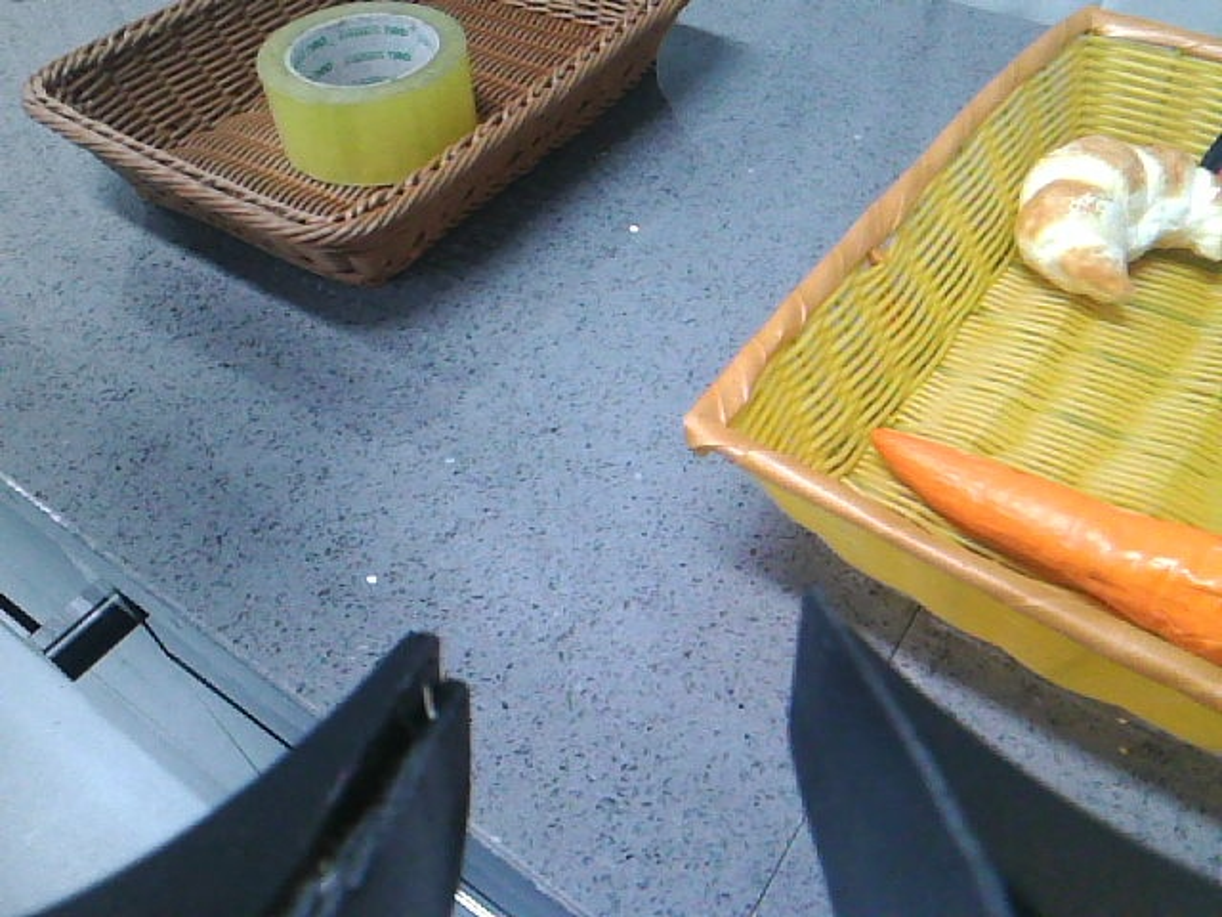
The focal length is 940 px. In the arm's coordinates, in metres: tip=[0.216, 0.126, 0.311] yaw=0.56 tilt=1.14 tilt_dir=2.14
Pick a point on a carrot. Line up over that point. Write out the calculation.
Carrot: at (1152, 568)
Going straight down, the gripper lands: below the image
Gap right in the image ≈ 0.163 m
Gap up in the image ≈ 0.119 m
Image right, in the arm's axes = (cos(yaw), sin(yaw)) = (cos(0.56), sin(0.56)) = (0.847, 0.531)
Image up, in the arm's axes = (-sin(yaw), cos(yaw)) = (-0.531, 0.847)
Move = gap right * image right + gap up * image up = 0.163 * (0.847, 0.531) + 0.119 * (-0.531, 0.847) = (0.075, 0.187) m
New position = tip + move = (0.216, 0.126) + (0.075, 0.187) = (0.291, 0.313) m
Distance to move = sqrt(0.075^2 + 0.187^2) = 0.201 m
Lined up already (within 0.02 m)? 0.201 >= 0.02, so no
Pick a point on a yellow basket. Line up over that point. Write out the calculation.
Yellow basket: at (923, 329)
Going straight down, the gripper lands: below the image
Gap right in the image ≈ 0.130 m
Gap up in the image ≈ 0.262 m
Image right, in the arm's axes = (cos(yaw), sin(yaw)) = (cos(0.56), sin(0.56)) = (0.847, 0.531)
Image up, in the arm's axes = (-sin(yaw), cos(yaw)) = (-0.531, 0.847)
Move = gap right * image right + gap up * image up = 0.130 * (0.847, 0.531) + 0.262 * (-0.531, 0.847) = (-0.029, 0.291) m
New position = tip + move = (0.216, 0.126) + (-0.029, 0.291) = (0.187, 0.417) m
Distance to move = sqrt((-0.029)^2 + 0.291^2) = 0.292 m
Lined up already (within 0.02 m)? 0.292 >= 0.02, so no
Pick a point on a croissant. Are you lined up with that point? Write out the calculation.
Croissant: at (1104, 199)
Going straight down, the gripper lands: below the image
Gap right in the image ≈ 0.214 m
Gap up in the image ≈ 0.310 m
Image right, in the arm's axes = (cos(yaw), sin(yaw)) = (cos(0.56), sin(0.56)) = (0.847, 0.531)
Image up, in the arm's axes = (-sin(yaw), cos(yaw)) = (-0.531, 0.847)
Move = gap right * image right + gap up * image up = 0.214 * (0.847, 0.531) + 0.310 * (-0.531, 0.847) = (0.017, 0.376) m
New position = tip + move = (0.216, 0.126) + (0.017, 0.376) = (0.233, 0.502) m
Distance to move = sqrt(0.017^2 + 0.376^2) = 0.376 m
Lined up (within 0.02 m)? 0.376 >= 0.02, so no
